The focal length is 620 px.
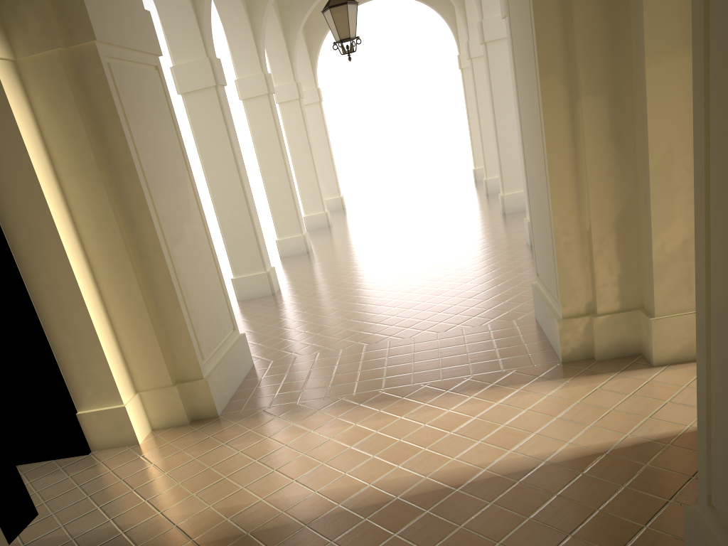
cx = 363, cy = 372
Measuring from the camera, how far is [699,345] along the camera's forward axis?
8.74ft

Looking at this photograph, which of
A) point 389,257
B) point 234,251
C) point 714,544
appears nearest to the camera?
point 714,544

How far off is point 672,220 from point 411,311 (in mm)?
3994

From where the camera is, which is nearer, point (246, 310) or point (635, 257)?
point (635, 257)

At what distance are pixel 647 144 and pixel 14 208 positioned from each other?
5349 mm

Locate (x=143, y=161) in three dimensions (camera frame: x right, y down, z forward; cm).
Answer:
(-207, -198, 583)

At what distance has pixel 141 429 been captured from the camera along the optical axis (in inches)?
249

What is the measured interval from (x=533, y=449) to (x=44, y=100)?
5048 mm

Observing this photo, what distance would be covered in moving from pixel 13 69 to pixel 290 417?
3.85 m

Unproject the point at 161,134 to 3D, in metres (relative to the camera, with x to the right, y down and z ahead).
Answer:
(-2.06, -2.43, 6.34)

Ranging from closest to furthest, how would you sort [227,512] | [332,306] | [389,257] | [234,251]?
[227,512] → [332,306] → [234,251] → [389,257]

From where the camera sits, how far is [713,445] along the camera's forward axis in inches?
106

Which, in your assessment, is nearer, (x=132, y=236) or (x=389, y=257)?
(x=132, y=236)

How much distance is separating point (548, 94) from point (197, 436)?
4.43 meters

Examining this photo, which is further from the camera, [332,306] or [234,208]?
[234,208]

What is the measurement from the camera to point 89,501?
533 centimetres

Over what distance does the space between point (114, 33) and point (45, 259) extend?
2132 millimetres

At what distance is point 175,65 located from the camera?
10100 mm

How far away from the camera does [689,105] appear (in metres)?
4.75

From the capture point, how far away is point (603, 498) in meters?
3.93

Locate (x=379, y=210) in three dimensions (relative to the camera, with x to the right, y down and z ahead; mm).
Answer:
(482, -5121, 19650)

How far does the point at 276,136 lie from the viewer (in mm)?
14027

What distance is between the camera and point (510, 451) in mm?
4667
